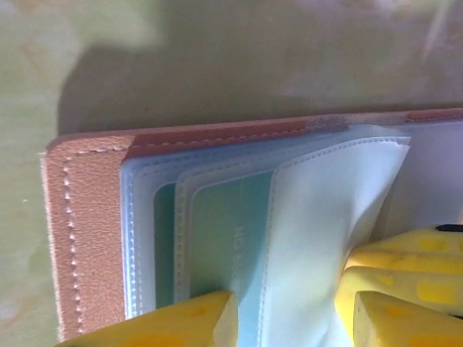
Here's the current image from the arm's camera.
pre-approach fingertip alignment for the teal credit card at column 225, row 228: left: 0.016m and up: 0.016m
